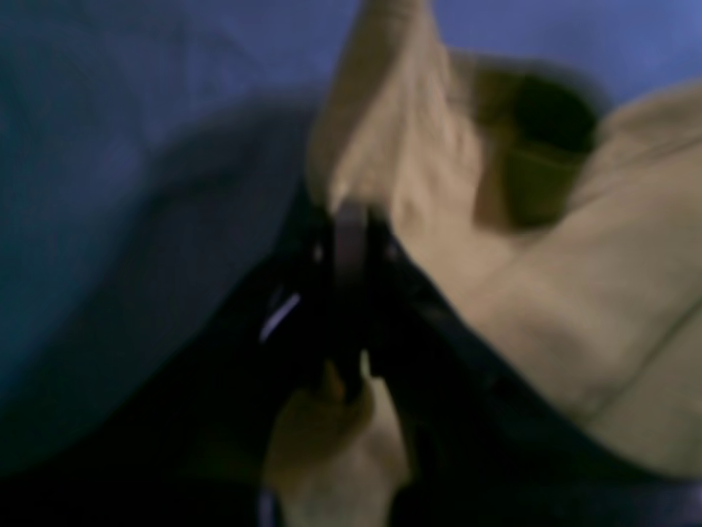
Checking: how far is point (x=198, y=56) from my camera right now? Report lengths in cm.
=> Around 14.5 cm.
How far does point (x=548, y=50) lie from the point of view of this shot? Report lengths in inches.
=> Around 7.8 in.
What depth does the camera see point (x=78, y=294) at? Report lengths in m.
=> Around 0.133 m.
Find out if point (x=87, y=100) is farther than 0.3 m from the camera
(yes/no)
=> No.
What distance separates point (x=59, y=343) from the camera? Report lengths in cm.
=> Around 13.1 cm.
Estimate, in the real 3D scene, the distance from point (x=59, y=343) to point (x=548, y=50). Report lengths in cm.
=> Around 24.5 cm.
